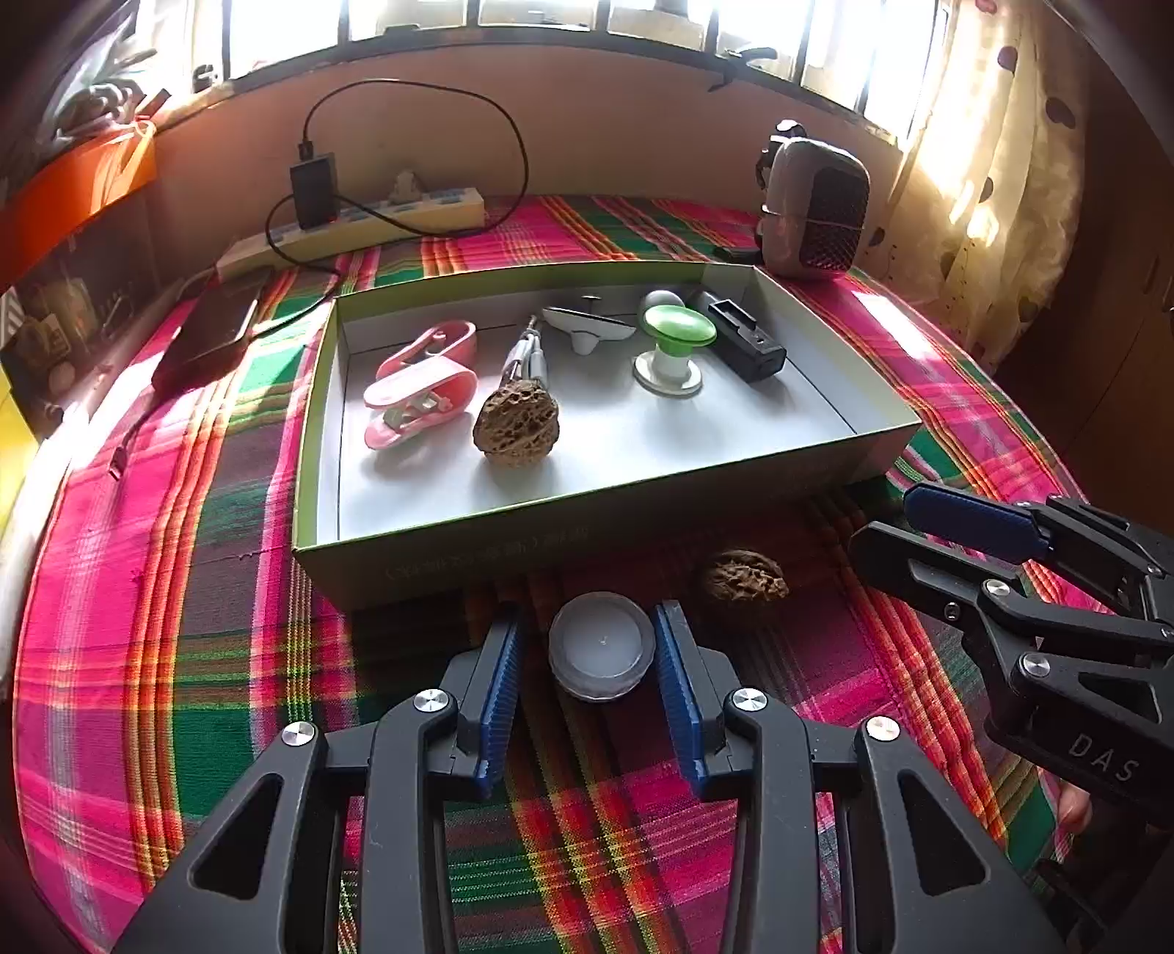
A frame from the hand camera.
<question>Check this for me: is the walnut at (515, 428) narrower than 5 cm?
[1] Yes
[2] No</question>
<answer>1</answer>
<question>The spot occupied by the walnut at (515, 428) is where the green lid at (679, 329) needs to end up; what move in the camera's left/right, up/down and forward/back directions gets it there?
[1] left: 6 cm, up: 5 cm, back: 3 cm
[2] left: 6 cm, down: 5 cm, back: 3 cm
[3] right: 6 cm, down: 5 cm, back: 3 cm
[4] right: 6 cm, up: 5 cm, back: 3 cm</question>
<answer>2</answer>
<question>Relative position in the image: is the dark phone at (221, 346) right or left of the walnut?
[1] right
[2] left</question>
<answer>2</answer>
